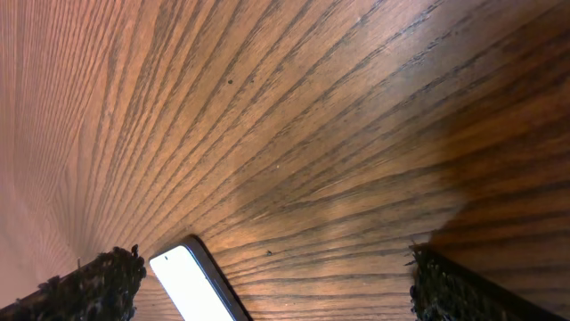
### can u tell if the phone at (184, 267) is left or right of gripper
left

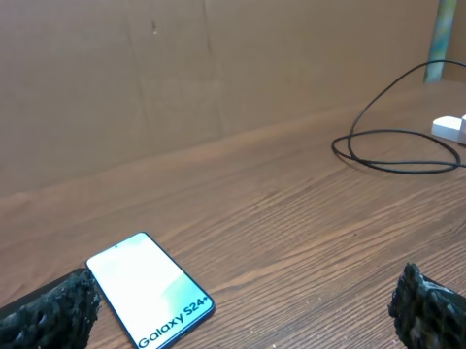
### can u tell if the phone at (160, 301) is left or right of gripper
left

